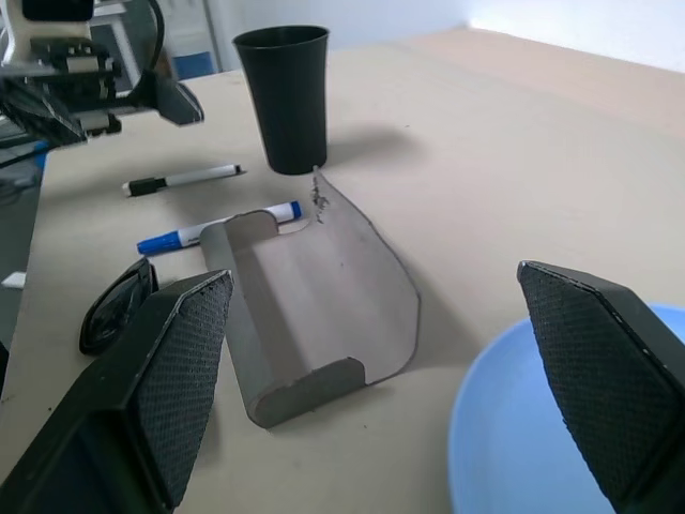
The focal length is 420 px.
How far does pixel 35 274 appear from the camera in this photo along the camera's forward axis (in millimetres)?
312

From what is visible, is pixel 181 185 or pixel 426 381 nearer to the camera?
pixel 426 381

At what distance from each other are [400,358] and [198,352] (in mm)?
156

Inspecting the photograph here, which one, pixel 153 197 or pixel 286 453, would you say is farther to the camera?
pixel 153 197

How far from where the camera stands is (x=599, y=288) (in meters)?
0.074

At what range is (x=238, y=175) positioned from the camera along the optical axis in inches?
16.17

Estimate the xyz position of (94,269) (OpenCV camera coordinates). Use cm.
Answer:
(-17.9, 1.0, 31.0)

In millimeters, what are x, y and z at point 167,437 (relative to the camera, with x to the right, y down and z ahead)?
(-27, 28, 66)

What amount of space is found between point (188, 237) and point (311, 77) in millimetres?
162

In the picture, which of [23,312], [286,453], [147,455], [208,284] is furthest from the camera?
[23,312]

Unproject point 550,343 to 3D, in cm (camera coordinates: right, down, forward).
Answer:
(4.4, 1.8, 8.7)

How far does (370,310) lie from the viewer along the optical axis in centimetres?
24.7

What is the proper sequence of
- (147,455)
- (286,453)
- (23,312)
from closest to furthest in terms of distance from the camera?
(147,455)
(286,453)
(23,312)

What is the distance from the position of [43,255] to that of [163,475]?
338mm

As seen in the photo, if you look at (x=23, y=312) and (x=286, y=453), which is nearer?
(x=286, y=453)

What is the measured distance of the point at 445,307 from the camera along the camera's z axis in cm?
25.2

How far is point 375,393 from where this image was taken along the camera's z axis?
212 millimetres

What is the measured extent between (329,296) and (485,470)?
5.11 inches

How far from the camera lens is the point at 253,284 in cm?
27.8

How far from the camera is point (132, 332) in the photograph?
0.068 meters

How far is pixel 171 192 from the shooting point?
0.397m
